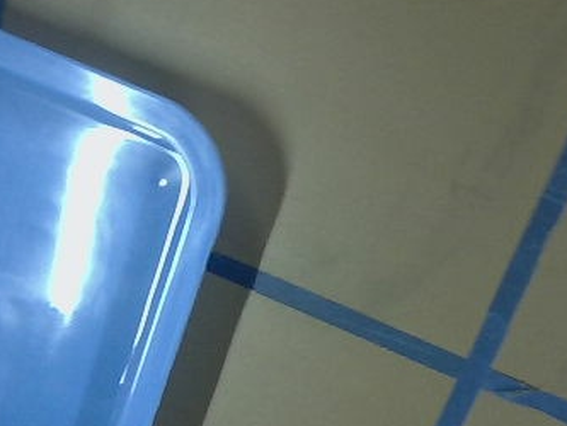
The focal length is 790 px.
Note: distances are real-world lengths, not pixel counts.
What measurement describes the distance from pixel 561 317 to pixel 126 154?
0.618 ft

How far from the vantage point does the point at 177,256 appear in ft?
1.01

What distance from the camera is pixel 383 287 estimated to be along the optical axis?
32.1cm

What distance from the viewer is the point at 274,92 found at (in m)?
0.32

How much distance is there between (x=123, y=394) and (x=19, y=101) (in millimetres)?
138

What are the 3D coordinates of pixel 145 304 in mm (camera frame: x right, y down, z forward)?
(-61, 40, 348)

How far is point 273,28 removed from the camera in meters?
0.31

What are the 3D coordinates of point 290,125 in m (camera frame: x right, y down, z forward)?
(0.003, -0.035, 0.318)

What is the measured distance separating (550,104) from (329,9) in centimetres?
9.0

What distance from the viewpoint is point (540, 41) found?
28.8cm

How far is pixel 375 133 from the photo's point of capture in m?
0.31

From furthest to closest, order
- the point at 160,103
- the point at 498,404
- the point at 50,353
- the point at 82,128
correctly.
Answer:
the point at 50,353, the point at 82,128, the point at 498,404, the point at 160,103

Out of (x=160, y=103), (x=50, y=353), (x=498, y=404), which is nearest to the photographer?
(x=160, y=103)

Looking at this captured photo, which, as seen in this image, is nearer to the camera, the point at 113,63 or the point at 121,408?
the point at 113,63

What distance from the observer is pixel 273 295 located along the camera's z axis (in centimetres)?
33.4

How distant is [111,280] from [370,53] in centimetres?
14.9

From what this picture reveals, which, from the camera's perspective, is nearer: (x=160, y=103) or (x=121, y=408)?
(x=160, y=103)

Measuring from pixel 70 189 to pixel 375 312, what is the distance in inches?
5.61

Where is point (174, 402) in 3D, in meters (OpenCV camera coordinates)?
(-0.049, 0.086, 0.356)

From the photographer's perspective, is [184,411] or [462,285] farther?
[184,411]

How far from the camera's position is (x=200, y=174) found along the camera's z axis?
11.74 inches

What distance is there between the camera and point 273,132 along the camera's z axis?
0.32 metres

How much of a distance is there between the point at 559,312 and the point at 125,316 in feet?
0.60
